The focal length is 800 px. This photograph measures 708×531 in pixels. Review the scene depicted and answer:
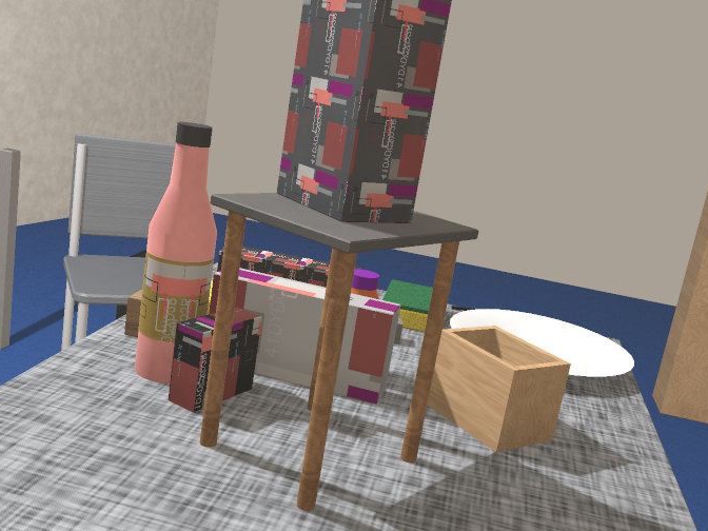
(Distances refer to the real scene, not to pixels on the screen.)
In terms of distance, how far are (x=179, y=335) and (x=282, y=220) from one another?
19.3 centimetres

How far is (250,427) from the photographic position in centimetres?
66.7

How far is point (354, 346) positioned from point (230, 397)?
123 mm

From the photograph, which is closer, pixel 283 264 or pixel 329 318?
pixel 329 318

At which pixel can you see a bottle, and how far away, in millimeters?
[177, 255], 694 millimeters

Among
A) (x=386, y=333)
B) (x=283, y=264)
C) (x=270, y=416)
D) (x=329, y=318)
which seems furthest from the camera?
(x=283, y=264)

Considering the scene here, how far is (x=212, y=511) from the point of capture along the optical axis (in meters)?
0.539

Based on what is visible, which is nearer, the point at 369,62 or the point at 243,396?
the point at 369,62

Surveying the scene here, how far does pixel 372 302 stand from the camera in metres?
0.756

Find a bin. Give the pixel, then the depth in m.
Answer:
(497, 387), 0.694 m

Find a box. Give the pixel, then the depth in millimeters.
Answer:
[299, 332], 758 millimeters

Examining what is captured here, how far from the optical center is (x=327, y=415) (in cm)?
54.2

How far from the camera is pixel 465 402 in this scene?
2.387 ft

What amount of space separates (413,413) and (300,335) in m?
0.161

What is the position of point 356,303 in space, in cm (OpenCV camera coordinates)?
(0.2, 3.6, 74.5)

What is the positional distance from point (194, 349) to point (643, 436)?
44.3 cm

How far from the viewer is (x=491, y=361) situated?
70.0cm

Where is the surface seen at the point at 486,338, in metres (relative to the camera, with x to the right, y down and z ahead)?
(0.130, 0.072, 0.784)

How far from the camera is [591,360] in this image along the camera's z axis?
97.0cm

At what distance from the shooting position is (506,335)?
0.774 m
